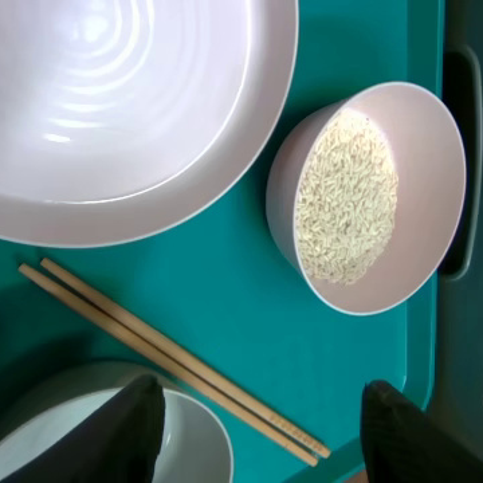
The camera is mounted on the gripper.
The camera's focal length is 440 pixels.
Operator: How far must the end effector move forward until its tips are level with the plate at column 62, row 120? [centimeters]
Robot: 11.3cm
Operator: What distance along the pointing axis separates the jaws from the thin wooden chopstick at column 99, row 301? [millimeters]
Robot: 101mm
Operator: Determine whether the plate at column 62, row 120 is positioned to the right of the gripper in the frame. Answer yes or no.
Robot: no
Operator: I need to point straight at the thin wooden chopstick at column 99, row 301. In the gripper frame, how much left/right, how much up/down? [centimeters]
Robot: 7.7cm left; 4.3cm down
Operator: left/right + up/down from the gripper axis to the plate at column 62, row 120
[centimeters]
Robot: 8.3cm left; 3.9cm up
